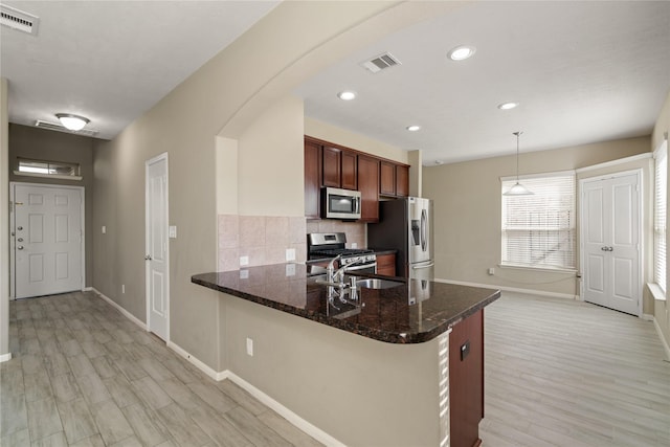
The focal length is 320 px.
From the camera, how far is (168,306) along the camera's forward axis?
3.27m

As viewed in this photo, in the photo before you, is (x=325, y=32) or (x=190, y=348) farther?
(x=190, y=348)

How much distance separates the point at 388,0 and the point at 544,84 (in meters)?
2.32

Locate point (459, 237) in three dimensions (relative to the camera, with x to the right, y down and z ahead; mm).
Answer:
(2632, 289, 6719)

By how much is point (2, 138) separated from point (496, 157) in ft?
23.1

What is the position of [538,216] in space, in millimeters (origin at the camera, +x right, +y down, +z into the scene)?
(3739, -135, 5816)

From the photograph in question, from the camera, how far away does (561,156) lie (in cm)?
546

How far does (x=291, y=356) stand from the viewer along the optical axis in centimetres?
200

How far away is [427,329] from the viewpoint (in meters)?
1.19

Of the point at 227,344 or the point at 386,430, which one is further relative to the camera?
the point at 227,344

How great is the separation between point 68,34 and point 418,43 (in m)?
2.48

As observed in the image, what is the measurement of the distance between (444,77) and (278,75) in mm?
1579

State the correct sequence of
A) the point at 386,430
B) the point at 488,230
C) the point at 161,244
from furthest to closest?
the point at 488,230, the point at 161,244, the point at 386,430

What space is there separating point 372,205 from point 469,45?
2.89 m

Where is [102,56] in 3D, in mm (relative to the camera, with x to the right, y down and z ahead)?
(-1843, -1325, 2506)

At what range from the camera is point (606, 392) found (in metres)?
2.42

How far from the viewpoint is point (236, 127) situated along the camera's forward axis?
8.36ft

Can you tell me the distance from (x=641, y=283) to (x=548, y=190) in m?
2.00

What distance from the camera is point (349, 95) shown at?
323 centimetres

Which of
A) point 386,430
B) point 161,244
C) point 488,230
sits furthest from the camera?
point 488,230

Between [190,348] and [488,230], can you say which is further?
[488,230]

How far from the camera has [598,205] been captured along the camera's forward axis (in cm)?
493

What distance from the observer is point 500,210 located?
6.16 metres
